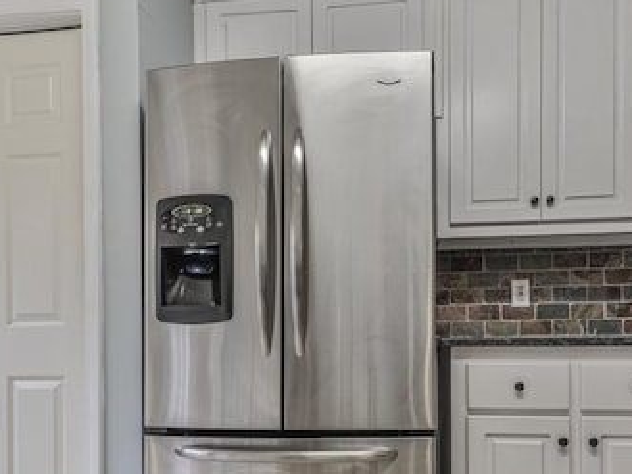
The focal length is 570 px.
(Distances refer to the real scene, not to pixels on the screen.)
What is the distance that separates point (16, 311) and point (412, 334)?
1.42 meters

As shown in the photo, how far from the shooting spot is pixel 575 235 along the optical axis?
2.17 meters

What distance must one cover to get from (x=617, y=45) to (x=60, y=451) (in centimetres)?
254

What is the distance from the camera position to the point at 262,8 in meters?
2.52

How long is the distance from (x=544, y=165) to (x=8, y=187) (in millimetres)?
1980

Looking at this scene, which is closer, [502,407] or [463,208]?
[502,407]

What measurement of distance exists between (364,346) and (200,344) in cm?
51

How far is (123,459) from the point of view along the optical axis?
1.89 meters

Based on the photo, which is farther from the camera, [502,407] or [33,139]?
[33,139]

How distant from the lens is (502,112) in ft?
7.36

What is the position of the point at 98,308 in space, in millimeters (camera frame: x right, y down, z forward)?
(-705, 248, 1960)

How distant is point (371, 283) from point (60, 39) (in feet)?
4.73

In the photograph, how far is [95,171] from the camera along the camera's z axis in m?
2.03

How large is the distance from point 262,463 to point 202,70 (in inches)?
48.7

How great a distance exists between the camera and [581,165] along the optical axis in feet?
7.03

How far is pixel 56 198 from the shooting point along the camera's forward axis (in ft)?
7.06

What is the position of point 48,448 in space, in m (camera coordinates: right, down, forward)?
(-0.93, 0.75, 2.04)

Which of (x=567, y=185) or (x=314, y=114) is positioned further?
(x=567, y=185)

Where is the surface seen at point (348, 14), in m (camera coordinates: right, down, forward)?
(0.15, -0.89, 2.43)

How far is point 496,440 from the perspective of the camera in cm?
176

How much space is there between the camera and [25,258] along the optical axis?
2.15 metres
